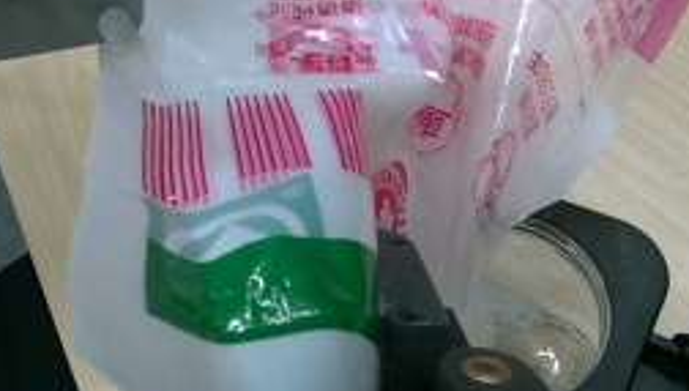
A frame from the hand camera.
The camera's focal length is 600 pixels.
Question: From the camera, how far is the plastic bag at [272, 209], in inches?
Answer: 3.0 in.

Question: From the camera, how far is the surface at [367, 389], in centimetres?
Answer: Roughly 7.3 cm from the viewpoint.

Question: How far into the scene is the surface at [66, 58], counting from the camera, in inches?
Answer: About 15.0 in.

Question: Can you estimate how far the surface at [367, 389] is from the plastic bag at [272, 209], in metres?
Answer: The distance is about 0.026 m.

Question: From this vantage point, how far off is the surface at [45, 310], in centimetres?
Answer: About 40.0 cm from the camera.

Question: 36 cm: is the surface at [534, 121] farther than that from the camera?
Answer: No

